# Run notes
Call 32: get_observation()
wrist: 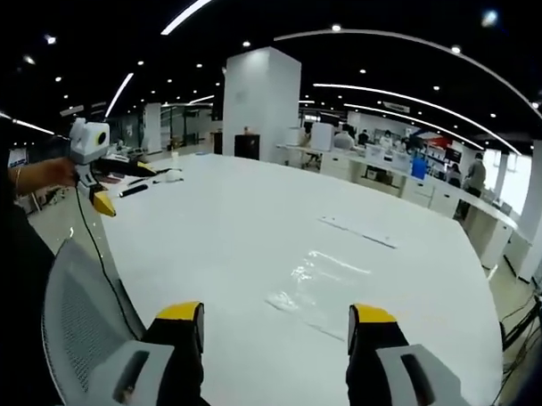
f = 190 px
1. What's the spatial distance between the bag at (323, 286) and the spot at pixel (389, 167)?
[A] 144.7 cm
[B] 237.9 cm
B
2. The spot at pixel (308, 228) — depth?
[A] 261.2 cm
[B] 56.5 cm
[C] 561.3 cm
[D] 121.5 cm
B
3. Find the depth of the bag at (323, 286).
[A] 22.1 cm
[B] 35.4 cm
B
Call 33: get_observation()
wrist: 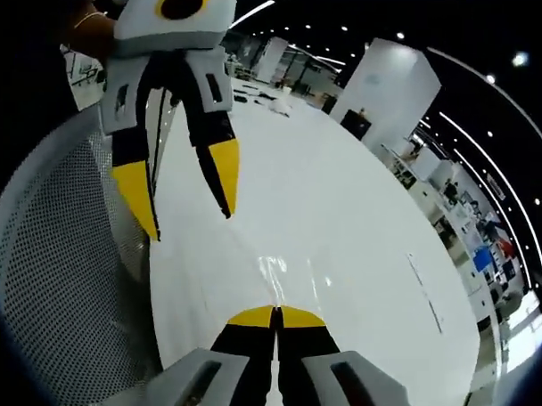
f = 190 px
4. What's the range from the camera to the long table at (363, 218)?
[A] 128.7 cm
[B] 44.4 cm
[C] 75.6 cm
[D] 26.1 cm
B
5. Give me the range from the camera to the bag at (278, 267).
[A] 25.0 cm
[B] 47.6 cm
A
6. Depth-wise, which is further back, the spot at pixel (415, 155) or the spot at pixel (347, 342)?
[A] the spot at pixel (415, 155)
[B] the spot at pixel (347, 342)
A
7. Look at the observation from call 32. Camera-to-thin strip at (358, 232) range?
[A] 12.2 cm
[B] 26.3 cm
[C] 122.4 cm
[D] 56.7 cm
D
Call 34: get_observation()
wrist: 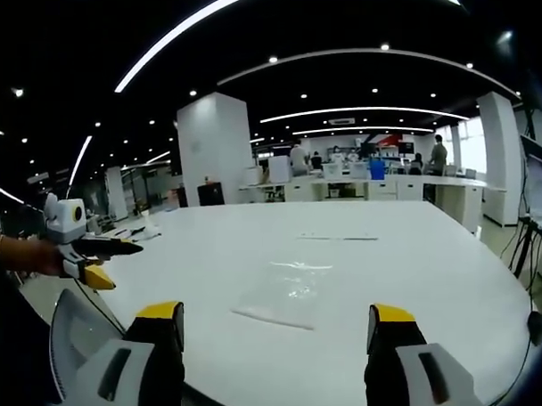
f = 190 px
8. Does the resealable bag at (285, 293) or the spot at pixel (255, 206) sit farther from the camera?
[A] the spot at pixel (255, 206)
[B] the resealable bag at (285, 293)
A
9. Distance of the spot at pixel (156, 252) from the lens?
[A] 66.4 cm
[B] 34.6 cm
A
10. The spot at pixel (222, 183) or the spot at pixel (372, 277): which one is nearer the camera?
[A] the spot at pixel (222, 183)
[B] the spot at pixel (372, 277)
B
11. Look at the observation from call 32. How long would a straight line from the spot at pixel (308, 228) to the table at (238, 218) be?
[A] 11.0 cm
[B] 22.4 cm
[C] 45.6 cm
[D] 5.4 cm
B
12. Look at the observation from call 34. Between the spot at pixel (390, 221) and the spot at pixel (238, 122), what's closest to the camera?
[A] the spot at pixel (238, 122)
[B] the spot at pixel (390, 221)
B
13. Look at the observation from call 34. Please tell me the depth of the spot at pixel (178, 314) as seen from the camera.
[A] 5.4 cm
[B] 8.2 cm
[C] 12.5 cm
B
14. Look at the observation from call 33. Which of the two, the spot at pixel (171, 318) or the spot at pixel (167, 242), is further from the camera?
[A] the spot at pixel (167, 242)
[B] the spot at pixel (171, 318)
A
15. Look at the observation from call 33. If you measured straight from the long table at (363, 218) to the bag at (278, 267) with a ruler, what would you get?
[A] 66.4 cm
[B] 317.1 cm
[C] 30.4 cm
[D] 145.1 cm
C
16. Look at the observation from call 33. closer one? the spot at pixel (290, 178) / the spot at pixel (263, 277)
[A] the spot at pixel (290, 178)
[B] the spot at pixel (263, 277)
B
